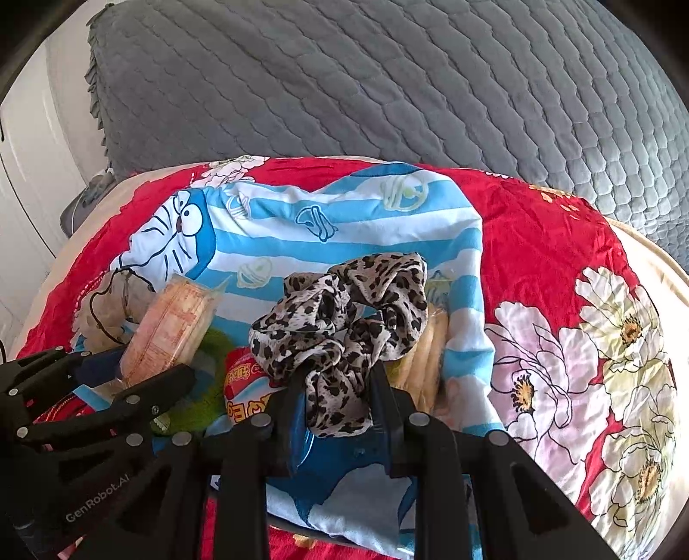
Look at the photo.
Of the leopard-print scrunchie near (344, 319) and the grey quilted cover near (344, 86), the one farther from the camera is the grey quilted cover.
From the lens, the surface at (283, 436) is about 2.8 in away.
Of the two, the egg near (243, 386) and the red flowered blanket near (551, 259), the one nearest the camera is the egg.
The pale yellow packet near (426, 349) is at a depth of 4.8 in.
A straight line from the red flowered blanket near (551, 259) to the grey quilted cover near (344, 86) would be 14.3 in long.
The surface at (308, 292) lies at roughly 4.2 in from the camera.
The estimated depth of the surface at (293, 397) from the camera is 3.5 in.
